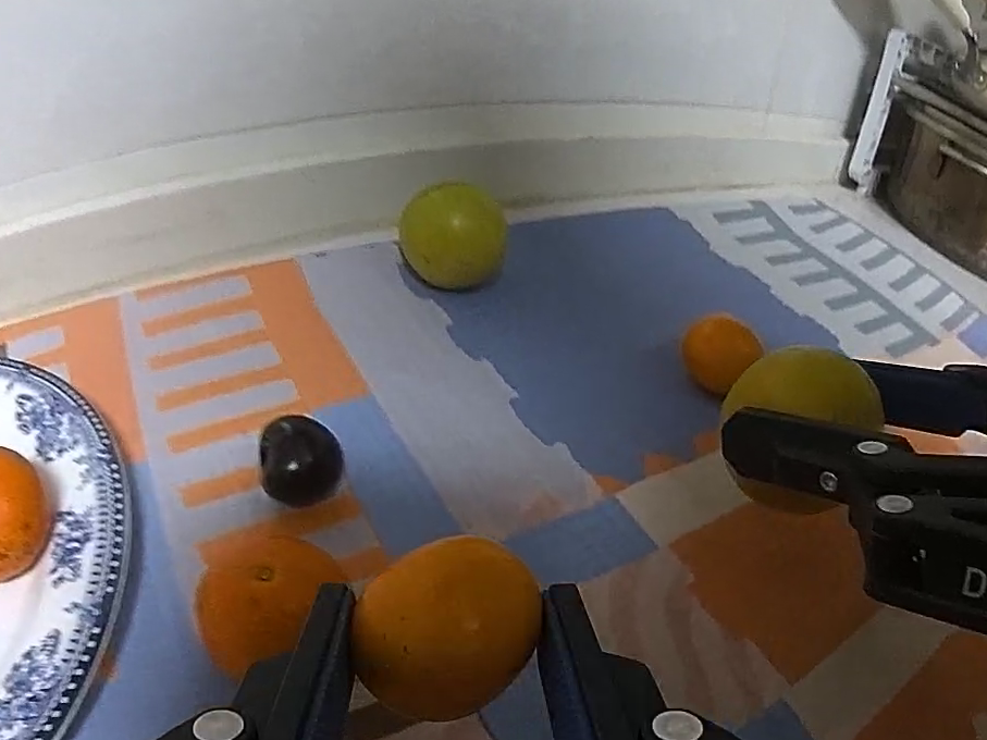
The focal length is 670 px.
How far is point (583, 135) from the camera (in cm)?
37.7
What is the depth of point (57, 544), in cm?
17.5
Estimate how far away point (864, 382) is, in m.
0.167
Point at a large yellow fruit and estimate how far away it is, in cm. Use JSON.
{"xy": [444, 628], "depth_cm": 10.4}
